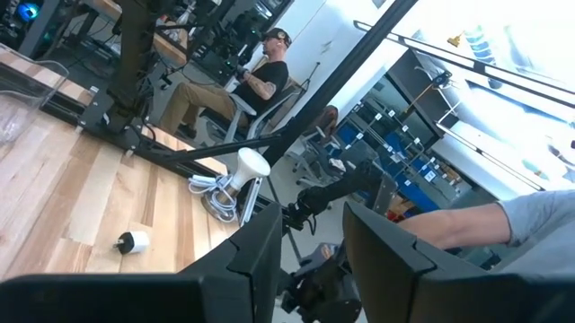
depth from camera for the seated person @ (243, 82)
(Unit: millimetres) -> ~2372 millimetres
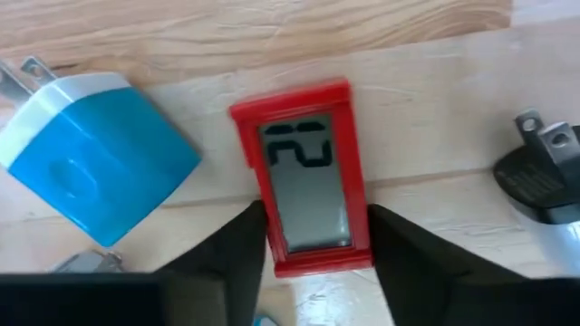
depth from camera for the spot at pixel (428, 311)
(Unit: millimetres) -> ~67 millimetres
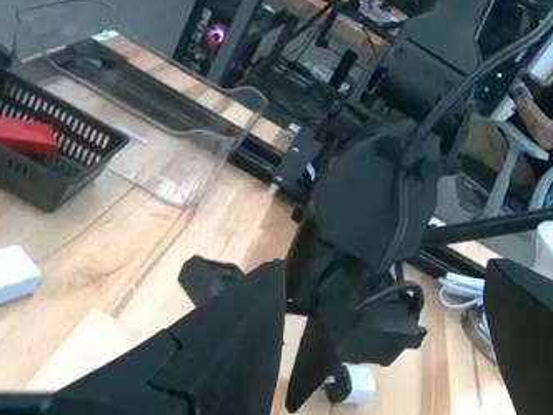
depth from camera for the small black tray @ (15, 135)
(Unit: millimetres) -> ~537 millimetres
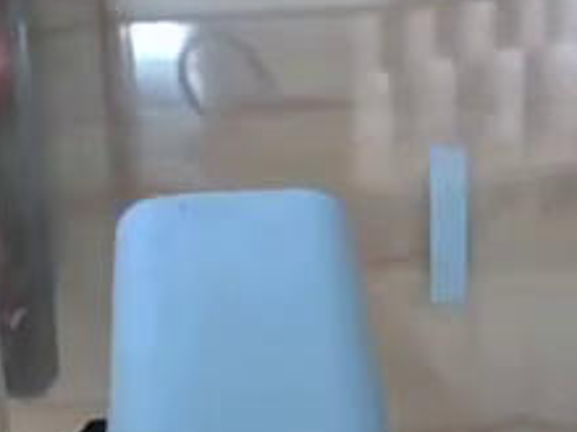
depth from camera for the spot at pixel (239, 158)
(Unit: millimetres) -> ~236 millimetres
